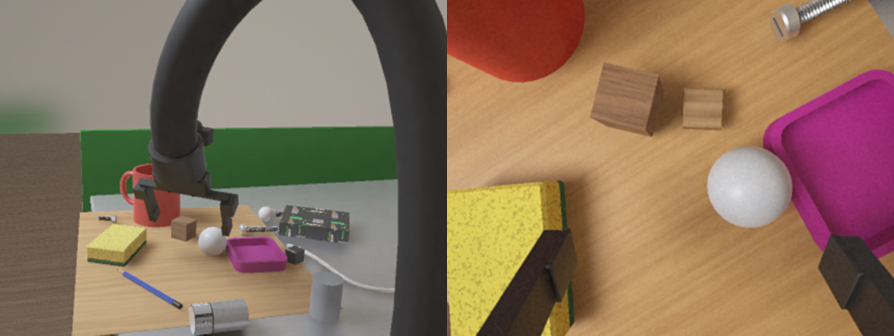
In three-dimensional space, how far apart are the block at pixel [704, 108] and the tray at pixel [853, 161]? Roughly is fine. 9 cm
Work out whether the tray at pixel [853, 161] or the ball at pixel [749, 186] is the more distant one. the tray
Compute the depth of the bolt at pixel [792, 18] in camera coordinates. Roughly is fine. 14 cm
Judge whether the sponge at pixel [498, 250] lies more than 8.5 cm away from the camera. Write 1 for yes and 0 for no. 1
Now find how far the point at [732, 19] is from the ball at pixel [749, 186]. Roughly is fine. 11 cm
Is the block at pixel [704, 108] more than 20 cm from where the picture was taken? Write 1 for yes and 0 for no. 0
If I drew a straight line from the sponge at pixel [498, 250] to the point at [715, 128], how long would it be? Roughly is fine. 14 cm
